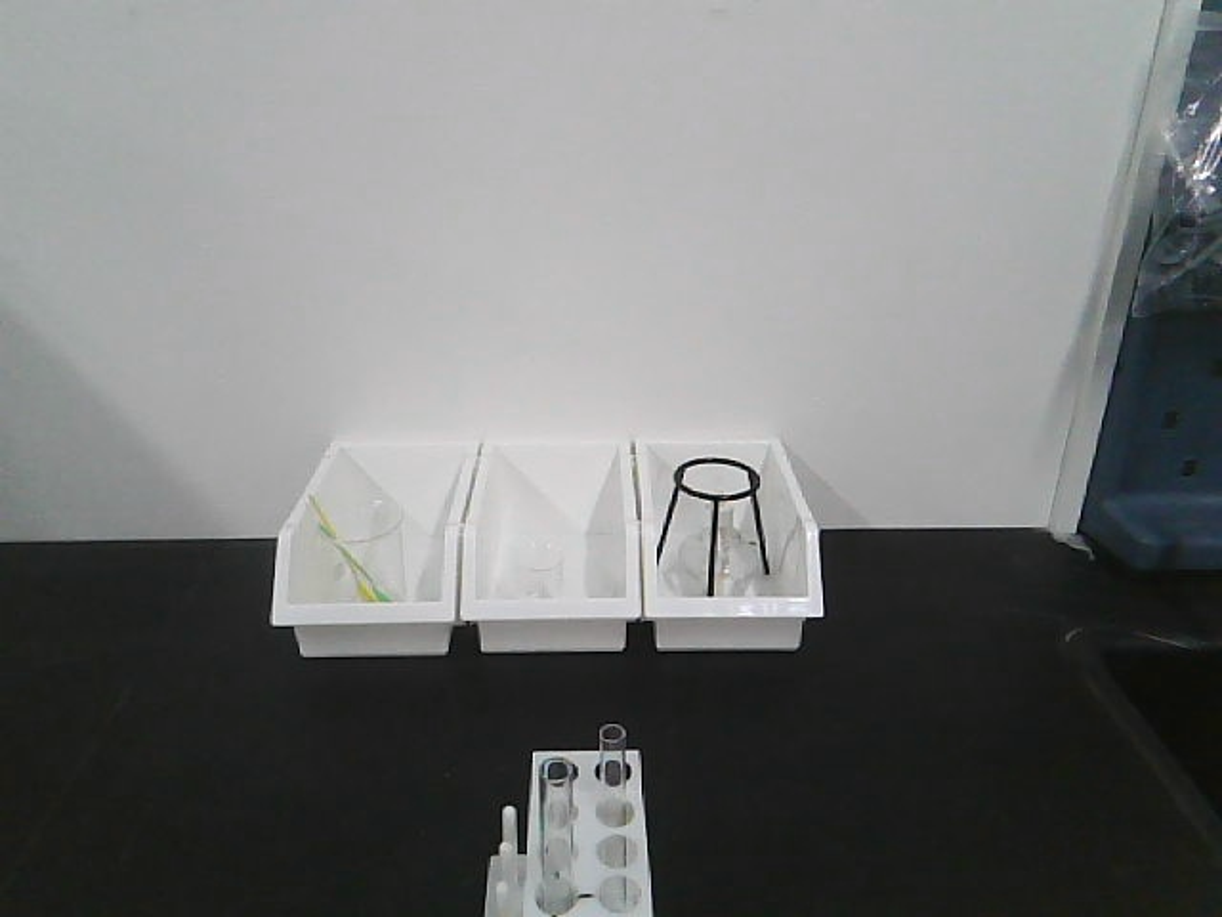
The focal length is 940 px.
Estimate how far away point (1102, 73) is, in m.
0.857
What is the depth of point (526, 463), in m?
0.988
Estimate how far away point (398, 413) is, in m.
0.972
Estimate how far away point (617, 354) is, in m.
0.956
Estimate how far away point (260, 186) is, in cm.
88.3
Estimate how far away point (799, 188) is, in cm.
89.1
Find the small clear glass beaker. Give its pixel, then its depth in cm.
(533, 583), 92.8 cm
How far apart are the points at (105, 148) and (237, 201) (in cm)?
11.9
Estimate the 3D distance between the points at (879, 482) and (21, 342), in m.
0.887
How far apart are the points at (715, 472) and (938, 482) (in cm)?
25.0
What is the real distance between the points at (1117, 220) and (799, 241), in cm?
30.5
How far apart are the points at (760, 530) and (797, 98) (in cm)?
42.5
